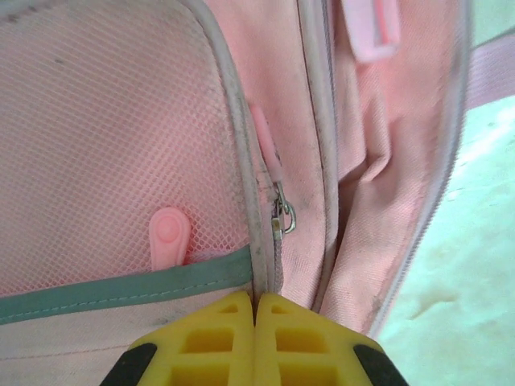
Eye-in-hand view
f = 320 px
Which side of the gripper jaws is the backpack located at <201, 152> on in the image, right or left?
Left

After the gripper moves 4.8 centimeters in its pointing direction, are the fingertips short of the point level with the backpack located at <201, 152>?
Nope

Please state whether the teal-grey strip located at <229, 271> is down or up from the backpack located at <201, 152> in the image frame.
Down

